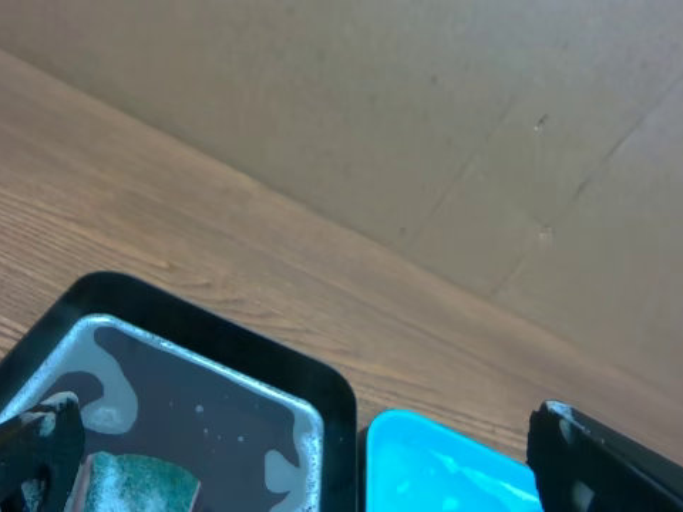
If you measured straight from the spot at pixel (144, 88) to the spot at pixel (605, 231) with a ruler, what would you get? In mm, please.
Answer: 626 millimeters
Under 400 millimeters from the camera, the spot at pixel (594, 87)? Reply YES or NO.
Answer: NO
What's the camera's distance to the spot at pixel (327, 161)? In mm, please.
Answer: 601 millimeters
the spot at pixel (605, 231) vs the spot at pixel (615, 43), which is further away
Answer: the spot at pixel (605, 231)
